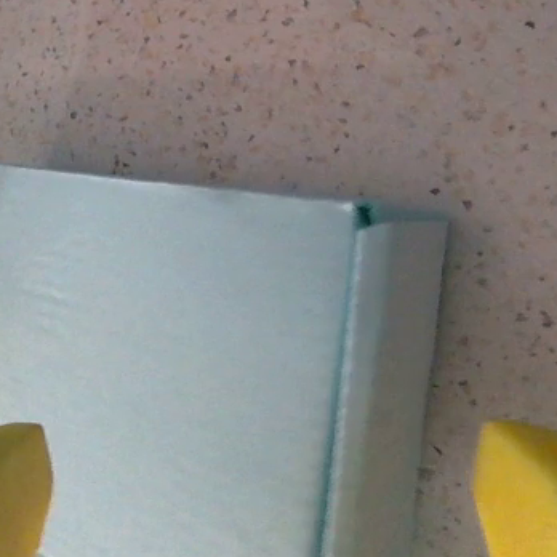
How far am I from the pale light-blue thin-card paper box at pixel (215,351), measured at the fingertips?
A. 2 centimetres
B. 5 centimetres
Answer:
B
